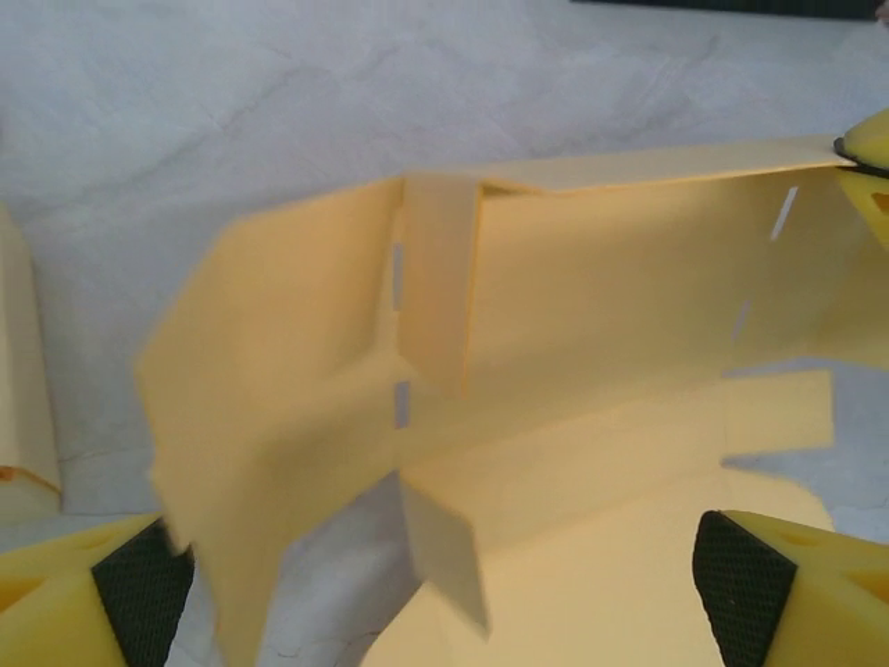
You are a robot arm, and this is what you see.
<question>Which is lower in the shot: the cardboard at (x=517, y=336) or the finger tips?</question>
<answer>The finger tips are lower in the shot.</answer>
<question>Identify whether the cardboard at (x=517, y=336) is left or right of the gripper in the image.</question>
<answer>To reach the cardboard at (x=517, y=336), the hand has to go right.</answer>
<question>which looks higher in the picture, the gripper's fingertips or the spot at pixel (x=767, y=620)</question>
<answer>In the picture, the gripper's fingertips appear higher than the spot at pixel (x=767, y=620).</answer>
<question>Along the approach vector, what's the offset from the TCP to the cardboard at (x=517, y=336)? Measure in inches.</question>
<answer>Ignoring sideways offset, the cardboard at (x=517, y=336) is ahead of the fingertips along the gripper's axis by 3.3 in.</answer>
